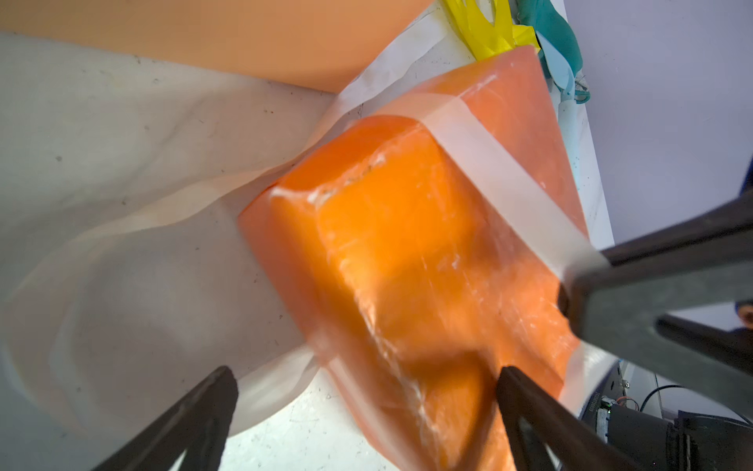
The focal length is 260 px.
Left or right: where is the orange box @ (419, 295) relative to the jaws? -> Right, I think.
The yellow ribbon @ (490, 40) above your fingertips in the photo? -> Yes.
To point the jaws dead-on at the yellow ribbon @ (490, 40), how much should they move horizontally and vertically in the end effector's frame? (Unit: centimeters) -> The in-plane displacement from the gripper axis to the yellow ribbon @ (490, 40) amounts to 11.1 cm right and 12.6 cm up.
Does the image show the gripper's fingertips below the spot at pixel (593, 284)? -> Yes.
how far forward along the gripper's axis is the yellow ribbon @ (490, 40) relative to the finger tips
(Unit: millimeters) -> Estimated 231 mm.
